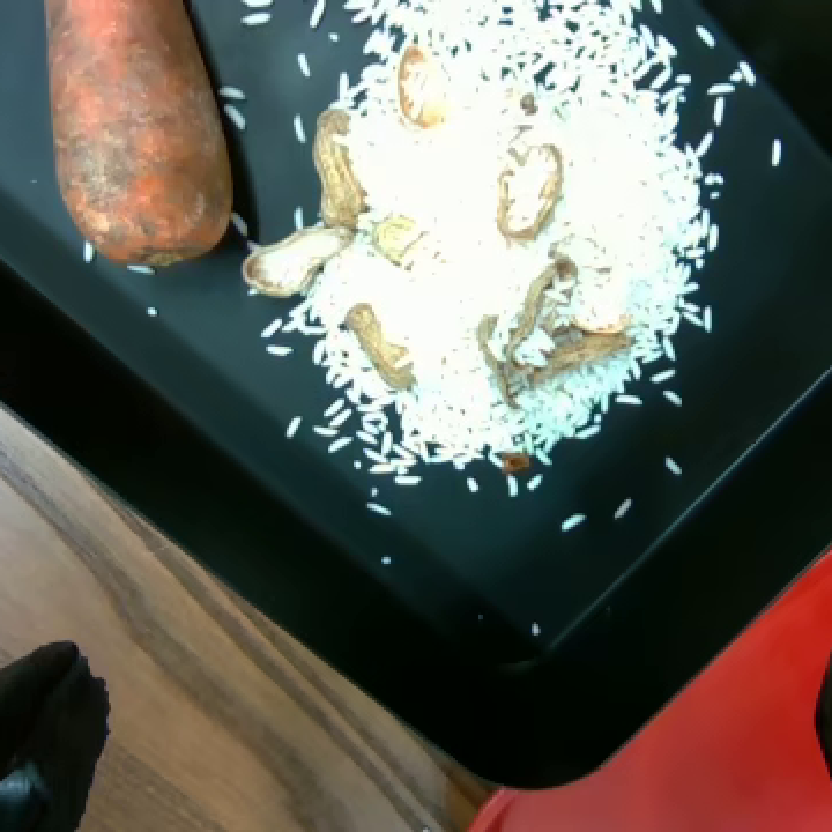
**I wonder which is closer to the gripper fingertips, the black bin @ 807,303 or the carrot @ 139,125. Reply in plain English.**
Closest is the carrot.

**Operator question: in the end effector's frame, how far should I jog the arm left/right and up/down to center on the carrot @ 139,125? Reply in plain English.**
It's 2.5 inches left and 2.3 inches up.

